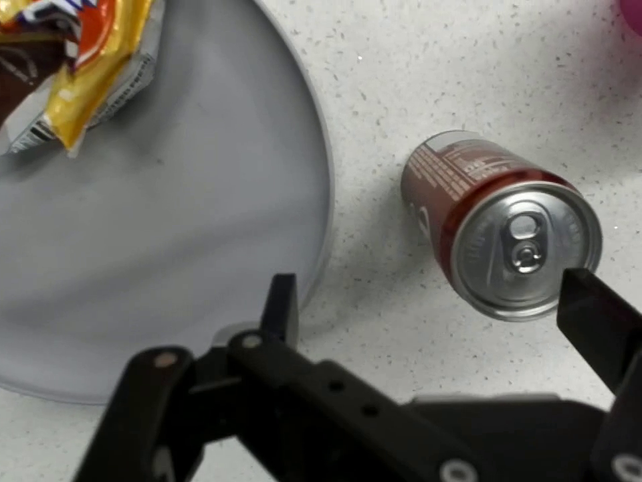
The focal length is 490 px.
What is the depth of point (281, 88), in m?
0.241
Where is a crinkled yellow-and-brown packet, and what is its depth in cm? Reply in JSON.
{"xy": [48, 59], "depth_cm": 21.2}
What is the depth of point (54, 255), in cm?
27.2
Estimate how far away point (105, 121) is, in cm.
24.8
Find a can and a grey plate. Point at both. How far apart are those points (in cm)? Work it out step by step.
Can: pixel (509, 225), depth ≈ 16.8 cm
Grey plate: pixel (93, 256), depth ≈ 27.3 cm
Gap in the image plane ≈ 19.6 cm
Depth gap = 27.3 − 16.8 = 10.5 cm
Distance = √(gap in the image plane² + depth gap²) = √(19.6² + 10.5²) = 22.2 cm
